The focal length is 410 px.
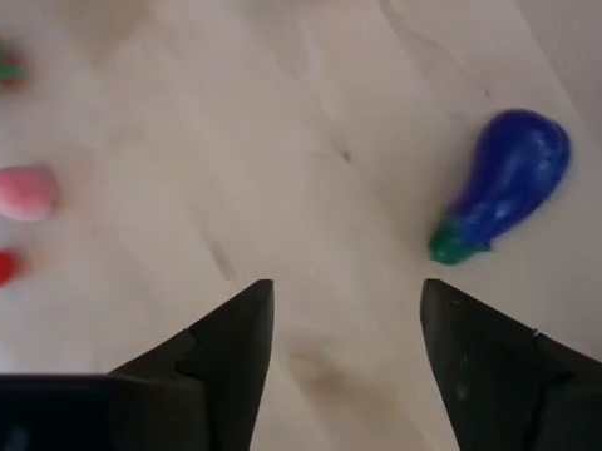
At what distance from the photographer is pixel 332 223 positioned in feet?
0.669

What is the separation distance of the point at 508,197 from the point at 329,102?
9.2 centimetres

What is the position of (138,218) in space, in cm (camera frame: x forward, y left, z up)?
(23.2, 9.2, 0.4)

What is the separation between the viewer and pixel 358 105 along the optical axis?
19.1cm

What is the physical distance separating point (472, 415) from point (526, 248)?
0.429 feet

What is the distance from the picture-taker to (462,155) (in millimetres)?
184

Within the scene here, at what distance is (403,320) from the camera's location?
0.667 ft

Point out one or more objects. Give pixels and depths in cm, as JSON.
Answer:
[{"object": "purple eggplant", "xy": [504, 182], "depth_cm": 15.3}]

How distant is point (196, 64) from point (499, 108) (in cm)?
14.7

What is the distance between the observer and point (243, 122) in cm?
20.7

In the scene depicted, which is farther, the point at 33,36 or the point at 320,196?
the point at 33,36

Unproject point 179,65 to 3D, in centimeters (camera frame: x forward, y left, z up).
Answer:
(21.0, 6.2, 8.2)

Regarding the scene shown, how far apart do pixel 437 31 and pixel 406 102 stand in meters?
0.032

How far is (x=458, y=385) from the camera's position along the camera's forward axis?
8.2cm

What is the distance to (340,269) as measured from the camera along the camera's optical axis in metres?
0.207

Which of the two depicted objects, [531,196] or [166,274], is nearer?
[531,196]

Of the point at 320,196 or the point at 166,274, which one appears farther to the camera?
the point at 166,274

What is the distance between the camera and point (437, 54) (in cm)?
17.9
